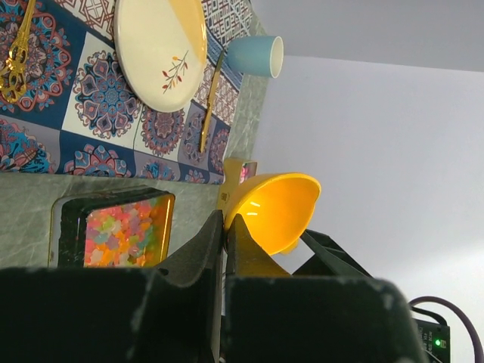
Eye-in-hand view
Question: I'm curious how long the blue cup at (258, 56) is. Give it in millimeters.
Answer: Roughly 121 mm.

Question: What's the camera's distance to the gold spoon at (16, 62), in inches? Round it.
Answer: Roughly 11 in.

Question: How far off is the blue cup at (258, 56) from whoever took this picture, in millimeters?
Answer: Roughly 594 mm.

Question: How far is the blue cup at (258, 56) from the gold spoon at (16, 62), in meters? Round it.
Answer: Roughly 0.43 m.

